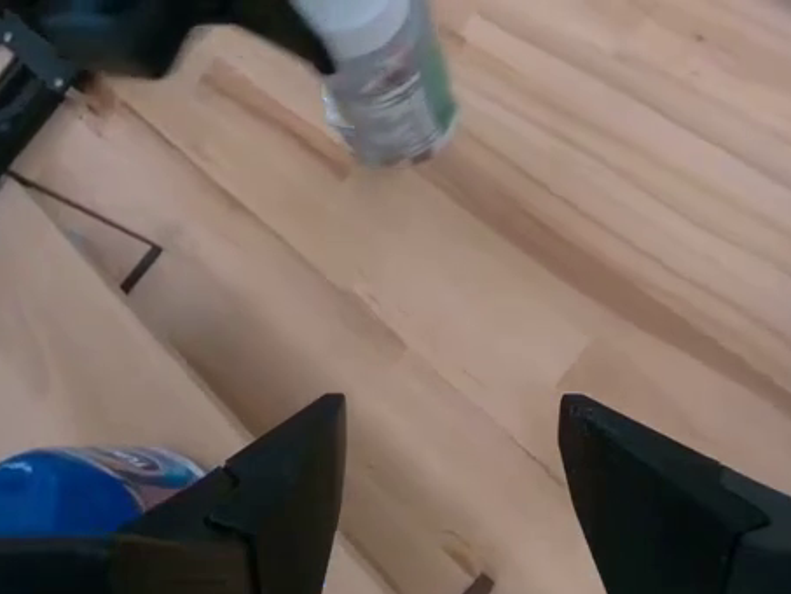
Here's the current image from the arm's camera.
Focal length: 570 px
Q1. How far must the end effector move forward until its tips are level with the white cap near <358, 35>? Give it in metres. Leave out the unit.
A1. 0.181

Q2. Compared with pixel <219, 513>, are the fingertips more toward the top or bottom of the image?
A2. Top.

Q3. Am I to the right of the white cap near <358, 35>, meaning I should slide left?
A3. Yep.

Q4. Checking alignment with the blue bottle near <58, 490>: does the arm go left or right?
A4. left

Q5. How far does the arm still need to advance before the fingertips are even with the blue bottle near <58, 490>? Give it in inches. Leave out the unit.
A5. 3.3

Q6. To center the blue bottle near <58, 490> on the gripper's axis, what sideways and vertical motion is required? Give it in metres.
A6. left 0.146; down 0.083

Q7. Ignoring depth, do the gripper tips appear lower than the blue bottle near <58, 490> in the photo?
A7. Nope.

